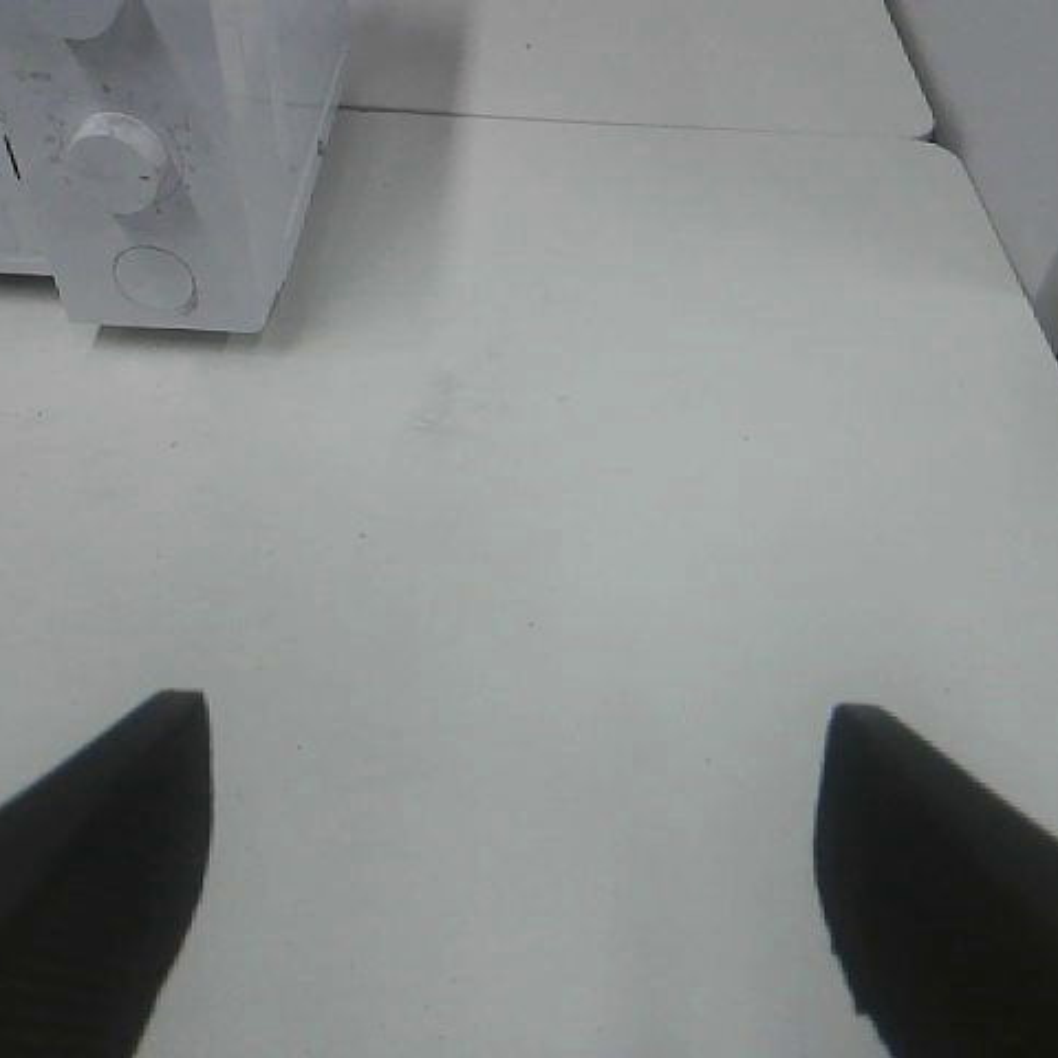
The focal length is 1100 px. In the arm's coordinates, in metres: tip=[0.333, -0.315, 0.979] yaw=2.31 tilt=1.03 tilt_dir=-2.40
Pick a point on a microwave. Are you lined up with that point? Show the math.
Microwave: at (155, 155)
Spot straight below the gripper: below the picture
Error right in the picture ≈ -0.142 m
Error up in the picture ≈ 0.332 m
Picture right, in the arm's axes = (cos(yaw), sin(yaw)) = (cos(2.31), sin(2.31)) = (-0.674, 0.739)
Picture up, in the arm's axes = (-sin(yaw), cos(yaw)) = (-0.739, -0.674)
Move = error right * picture right + error up * picture up = -0.142 * (-0.674, 0.739) + 0.332 * (-0.739, -0.674) = (-0.150, -0.329) m
Target = tip + move = (0.333, -0.315) + (-0.150, -0.329) = (0.183, -0.644) m
Distance to move = sqrt((-0.150)^2 + (-0.329)^2) = 0.362 m
Lined up (within 0.02 m)? 0.362 >= 0.02, so no
